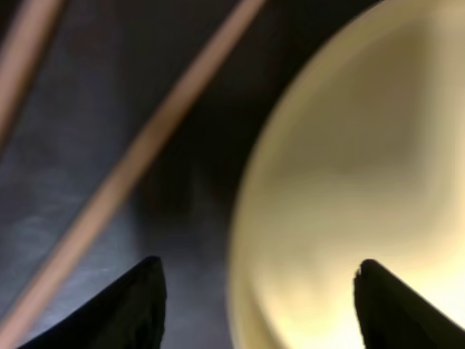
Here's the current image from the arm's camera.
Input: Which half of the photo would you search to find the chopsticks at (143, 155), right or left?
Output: left
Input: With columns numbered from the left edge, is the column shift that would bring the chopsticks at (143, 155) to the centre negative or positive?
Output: positive
